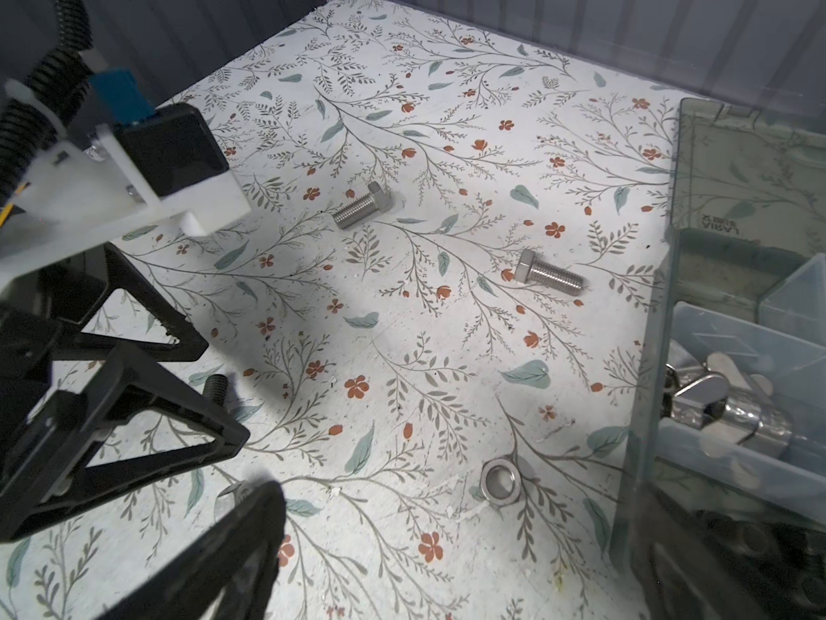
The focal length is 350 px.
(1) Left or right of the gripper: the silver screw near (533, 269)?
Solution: right
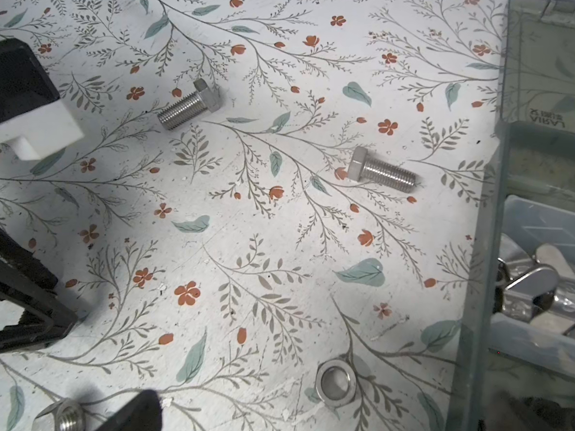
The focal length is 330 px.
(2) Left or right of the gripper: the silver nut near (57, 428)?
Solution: left
